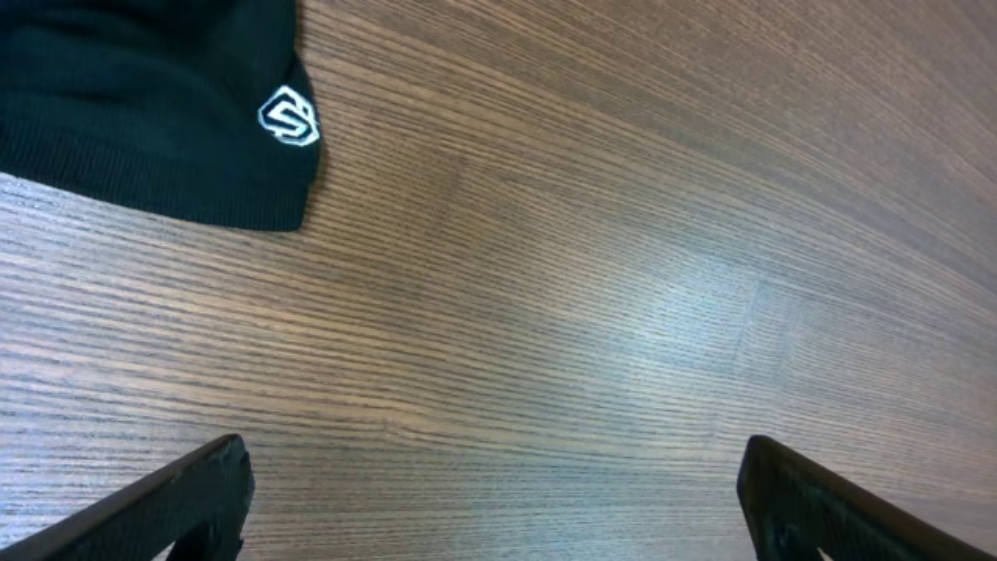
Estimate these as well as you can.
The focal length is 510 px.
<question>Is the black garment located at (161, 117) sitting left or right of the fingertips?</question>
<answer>left</answer>
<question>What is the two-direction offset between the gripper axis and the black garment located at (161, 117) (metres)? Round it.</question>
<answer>0.08 left and 0.05 up</answer>
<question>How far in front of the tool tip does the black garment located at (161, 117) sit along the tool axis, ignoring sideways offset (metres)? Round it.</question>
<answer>0.06</answer>
